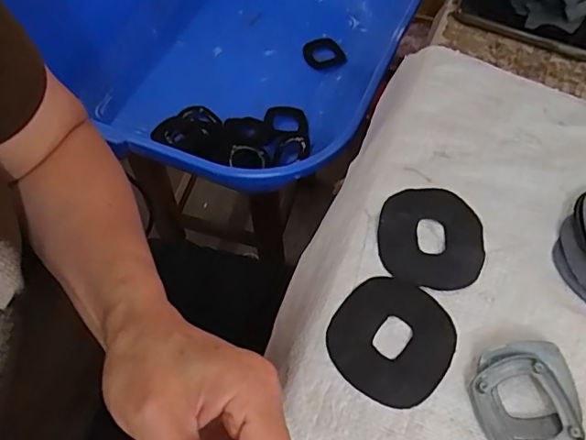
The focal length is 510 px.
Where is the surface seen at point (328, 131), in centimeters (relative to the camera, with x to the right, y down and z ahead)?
(5.3, -13.3, 76.8)

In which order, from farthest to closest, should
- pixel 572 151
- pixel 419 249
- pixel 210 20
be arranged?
pixel 210 20 → pixel 572 151 → pixel 419 249

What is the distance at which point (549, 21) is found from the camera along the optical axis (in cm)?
49.2

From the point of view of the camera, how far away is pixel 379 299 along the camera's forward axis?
0.350 meters

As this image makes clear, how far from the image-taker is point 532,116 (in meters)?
0.450

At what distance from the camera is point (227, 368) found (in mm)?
219

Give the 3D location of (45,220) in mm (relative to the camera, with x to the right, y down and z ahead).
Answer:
(-148, 0, 304)

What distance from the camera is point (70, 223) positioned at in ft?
0.947

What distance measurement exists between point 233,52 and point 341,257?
57.7 cm

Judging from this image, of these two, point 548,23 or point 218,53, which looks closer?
point 548,23

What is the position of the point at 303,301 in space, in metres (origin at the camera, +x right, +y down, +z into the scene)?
(0.008, 0.059, 0.372)

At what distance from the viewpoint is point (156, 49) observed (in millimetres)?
835

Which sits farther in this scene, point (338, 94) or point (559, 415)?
point (338, 94)

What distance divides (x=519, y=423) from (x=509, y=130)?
242 millimetres

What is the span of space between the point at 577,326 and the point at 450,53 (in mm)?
267

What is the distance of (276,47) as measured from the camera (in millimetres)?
850

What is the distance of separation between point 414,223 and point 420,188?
0.108 feet

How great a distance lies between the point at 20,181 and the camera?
0.310 m

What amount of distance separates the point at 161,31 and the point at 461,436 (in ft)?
2.475

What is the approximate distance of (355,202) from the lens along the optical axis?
0.397 meters

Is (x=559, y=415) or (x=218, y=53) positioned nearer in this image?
(x=559, y=415)

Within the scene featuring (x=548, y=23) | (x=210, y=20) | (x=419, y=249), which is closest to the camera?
(x=419, y=249)

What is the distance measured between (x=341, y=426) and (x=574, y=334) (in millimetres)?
173
